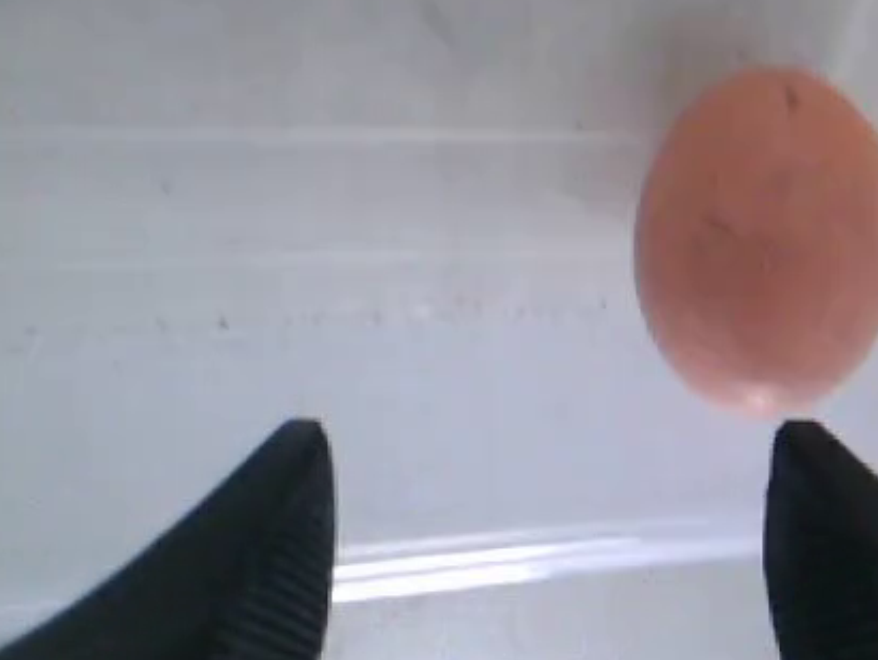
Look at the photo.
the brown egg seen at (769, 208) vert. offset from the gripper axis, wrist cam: up by 0.018 m
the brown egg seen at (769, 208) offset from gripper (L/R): right by 0.031 m
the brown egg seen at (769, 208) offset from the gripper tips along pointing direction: 0.044 m
